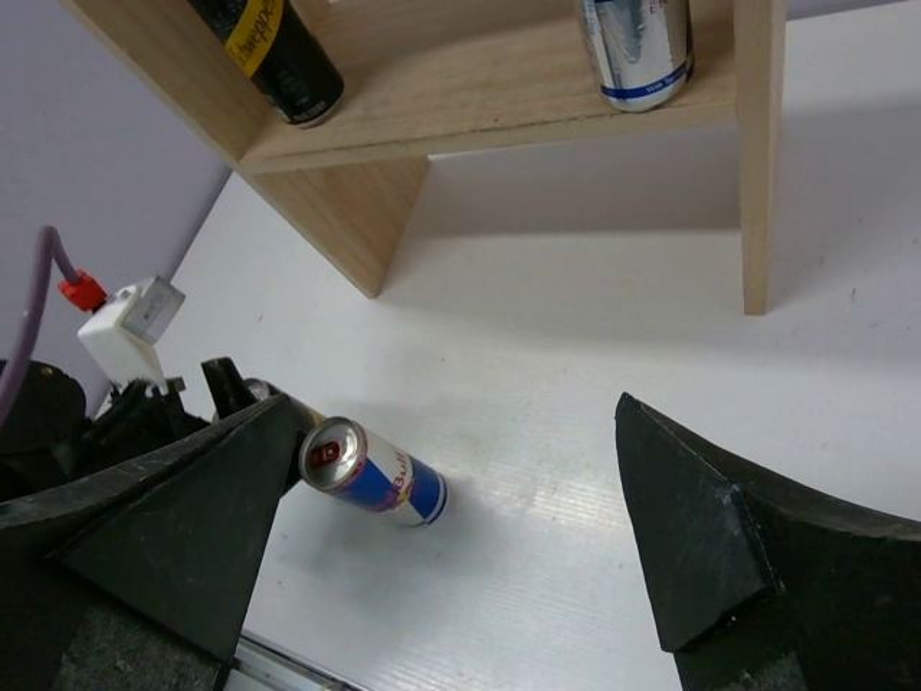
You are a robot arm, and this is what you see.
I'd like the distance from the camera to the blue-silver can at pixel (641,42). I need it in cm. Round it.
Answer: It's about 27cm away.
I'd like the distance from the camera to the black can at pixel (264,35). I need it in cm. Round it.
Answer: It's about 37cm away.
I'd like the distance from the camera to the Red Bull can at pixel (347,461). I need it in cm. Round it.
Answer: It's about 38cm away.
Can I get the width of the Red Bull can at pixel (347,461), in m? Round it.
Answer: The Red Bull can at pixel (347,461): about 0.05m.
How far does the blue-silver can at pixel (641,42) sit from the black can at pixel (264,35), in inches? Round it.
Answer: Around 10in, point to point.
